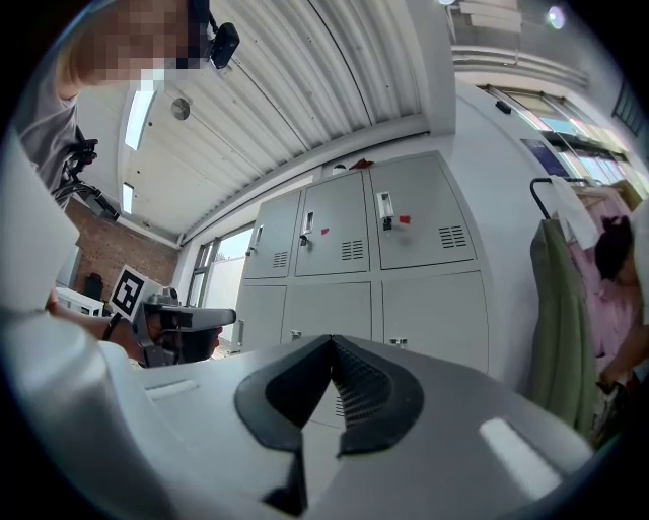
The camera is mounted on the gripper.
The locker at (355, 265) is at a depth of 0.4 meters.
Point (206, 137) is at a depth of 1.2 meters.
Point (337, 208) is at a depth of 0.5 meters.
